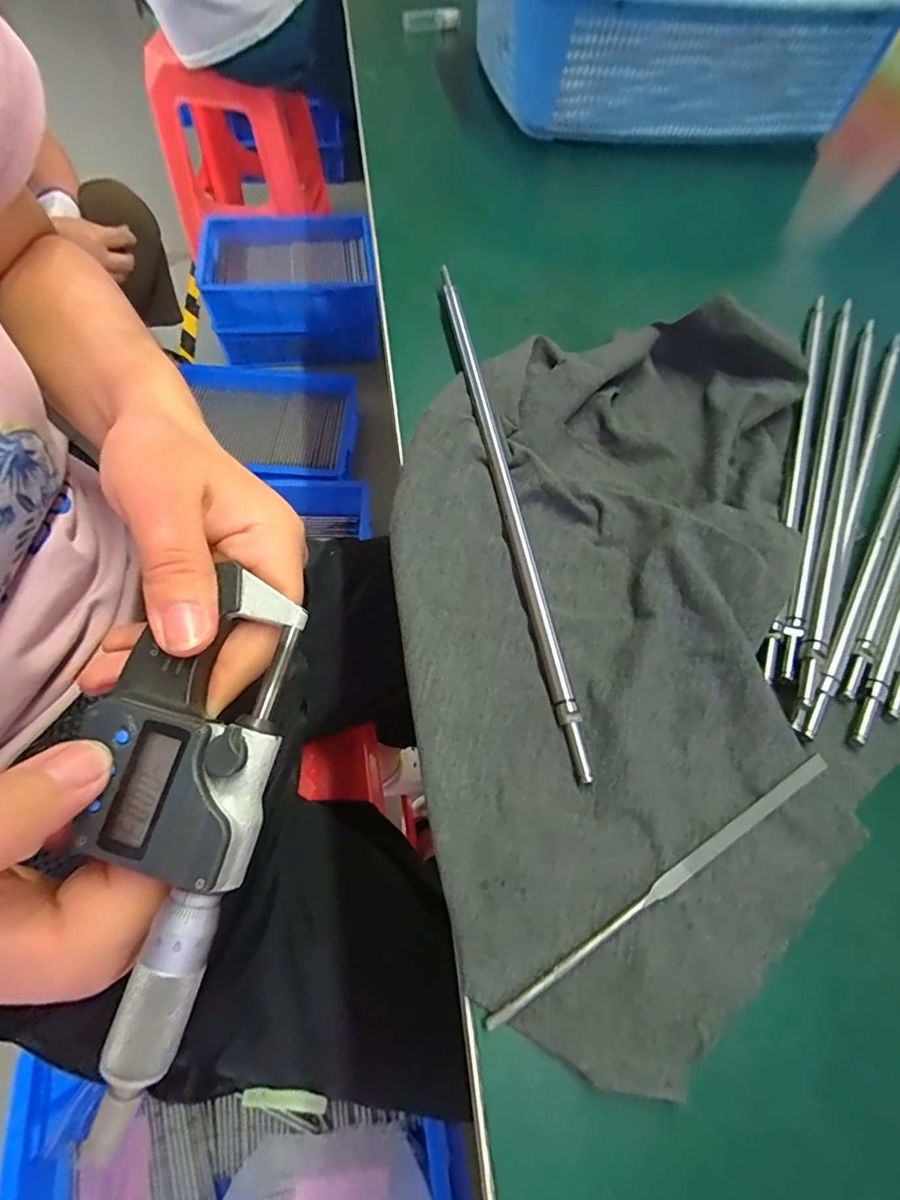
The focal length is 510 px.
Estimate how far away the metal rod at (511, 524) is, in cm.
22.6
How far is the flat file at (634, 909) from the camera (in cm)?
15.7
